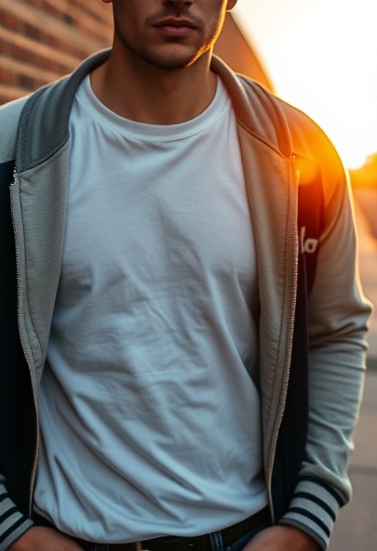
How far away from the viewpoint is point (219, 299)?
5.51 feet

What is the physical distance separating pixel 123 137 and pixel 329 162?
0.48 metres

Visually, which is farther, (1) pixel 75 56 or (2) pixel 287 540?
(1) pixel 75 56

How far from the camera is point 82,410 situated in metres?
1.65

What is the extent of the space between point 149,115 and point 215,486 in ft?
2.51

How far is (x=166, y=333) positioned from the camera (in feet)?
5.40

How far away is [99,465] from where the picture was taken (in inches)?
65.8

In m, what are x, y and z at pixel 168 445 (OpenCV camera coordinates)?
(-0.04, 0.34, 1.66)

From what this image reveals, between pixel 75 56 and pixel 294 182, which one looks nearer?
pixel 294 182

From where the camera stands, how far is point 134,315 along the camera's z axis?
1630 millimetres

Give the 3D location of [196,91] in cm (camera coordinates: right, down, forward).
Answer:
(2, -38, 173)

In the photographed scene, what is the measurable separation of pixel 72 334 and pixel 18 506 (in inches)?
14.9

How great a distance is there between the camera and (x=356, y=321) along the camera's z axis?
192 cm

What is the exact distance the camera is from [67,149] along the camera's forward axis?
164cm

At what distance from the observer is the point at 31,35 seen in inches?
155

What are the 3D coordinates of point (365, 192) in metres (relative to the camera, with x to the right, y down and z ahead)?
(11.88, -5.58, 56.62)

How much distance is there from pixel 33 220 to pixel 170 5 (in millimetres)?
493

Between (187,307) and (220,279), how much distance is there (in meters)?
0.09

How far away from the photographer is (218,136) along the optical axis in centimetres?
175

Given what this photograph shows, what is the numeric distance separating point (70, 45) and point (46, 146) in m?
3.11
